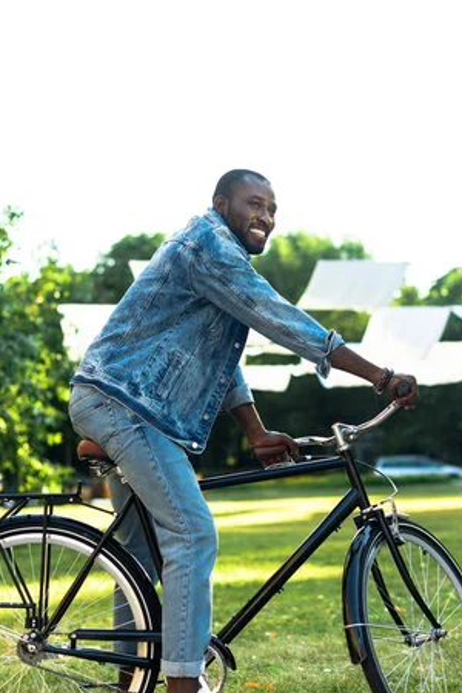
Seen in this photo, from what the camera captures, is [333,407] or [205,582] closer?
[205,582]

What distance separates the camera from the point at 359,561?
11.8 feet

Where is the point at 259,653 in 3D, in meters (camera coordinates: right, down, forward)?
(0.13, 1.38, 5.99)

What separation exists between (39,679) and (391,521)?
160 centimetres

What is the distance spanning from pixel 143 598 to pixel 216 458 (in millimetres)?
53944

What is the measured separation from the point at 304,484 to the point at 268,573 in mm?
34600

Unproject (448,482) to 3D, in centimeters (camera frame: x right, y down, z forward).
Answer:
(721, 450, 4387)

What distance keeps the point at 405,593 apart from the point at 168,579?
2.52ft

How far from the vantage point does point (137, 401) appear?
352 centimetres

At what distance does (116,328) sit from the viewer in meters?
3.61

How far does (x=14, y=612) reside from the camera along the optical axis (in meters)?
3.71

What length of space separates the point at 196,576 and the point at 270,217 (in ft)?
3.32

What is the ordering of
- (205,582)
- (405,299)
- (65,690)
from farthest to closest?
1. (405,299)
2. (65,690)
3. (205,582)

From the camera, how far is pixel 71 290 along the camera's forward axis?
32.8m

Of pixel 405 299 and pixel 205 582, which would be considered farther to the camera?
pixel 405 299

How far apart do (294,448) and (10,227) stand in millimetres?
13726

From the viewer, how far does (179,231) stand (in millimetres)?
3631

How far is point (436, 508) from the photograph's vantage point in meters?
22.8

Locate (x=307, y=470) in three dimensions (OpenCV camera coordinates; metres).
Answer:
(0.21, 0.34, 3.67)

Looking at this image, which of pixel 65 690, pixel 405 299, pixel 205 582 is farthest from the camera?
pixel 405 299

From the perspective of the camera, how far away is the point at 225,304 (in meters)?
3.54

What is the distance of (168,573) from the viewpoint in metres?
3.52

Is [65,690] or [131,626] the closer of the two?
[131,626]
